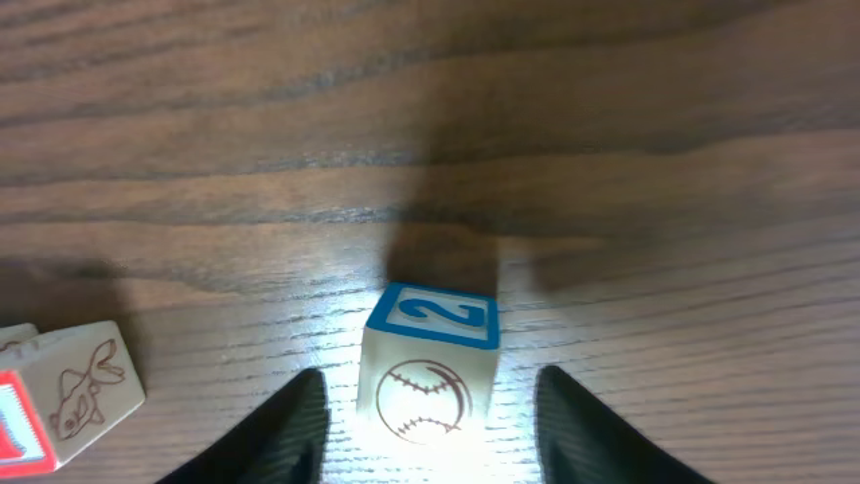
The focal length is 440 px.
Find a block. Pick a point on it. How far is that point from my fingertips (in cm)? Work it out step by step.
Where the fingertips would meet: at (424, 400), depth ≈ 9.5 cm
Block: at (70, 383), depth ≈ 11.9 cm
Ahead = object depth - fingertip depth = 11.9 - 9.5 = 2.4 cm
Right of the fingertips ≈ -9.8 cm
Down from the fingertips ≈ 0.5 cm
Distance = √(ahead² + right² + down²) = √(2.4² + (-9.8)² + 0.5²) = 10.1 cm
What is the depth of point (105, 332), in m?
0.133
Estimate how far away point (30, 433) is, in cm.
11.1
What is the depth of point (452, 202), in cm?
11.3
